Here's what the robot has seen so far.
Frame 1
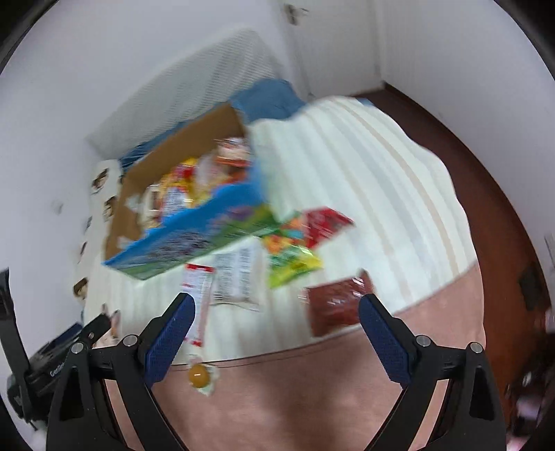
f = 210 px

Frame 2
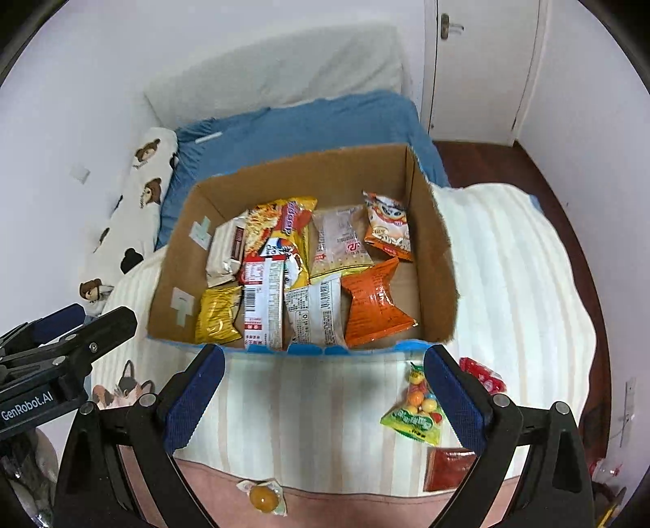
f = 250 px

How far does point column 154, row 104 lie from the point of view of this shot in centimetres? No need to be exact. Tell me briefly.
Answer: The depth is 110 centimeters.
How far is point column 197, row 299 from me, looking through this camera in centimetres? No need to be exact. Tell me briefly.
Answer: About 38 centimeters.
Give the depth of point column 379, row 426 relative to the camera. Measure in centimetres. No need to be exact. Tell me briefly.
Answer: Estimated at 25 centimeters.
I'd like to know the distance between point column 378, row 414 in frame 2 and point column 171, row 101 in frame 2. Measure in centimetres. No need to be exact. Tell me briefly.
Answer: Around 187 centimeters, point to point.
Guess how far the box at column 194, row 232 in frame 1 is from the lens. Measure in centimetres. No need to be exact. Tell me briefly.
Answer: I'd estimate 30 centimeters.
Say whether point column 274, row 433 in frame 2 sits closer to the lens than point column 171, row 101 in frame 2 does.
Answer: Yes
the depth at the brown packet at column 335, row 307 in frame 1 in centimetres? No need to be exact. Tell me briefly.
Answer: Looks like 25 centimeters.
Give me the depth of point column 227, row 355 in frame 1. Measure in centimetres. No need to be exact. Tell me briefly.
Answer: The camera is 29 centimeters from point column 227, row 355 in frame 1.
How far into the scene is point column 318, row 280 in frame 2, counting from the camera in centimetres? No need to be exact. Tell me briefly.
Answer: Roughly 35 centimeters from the viewpoint.
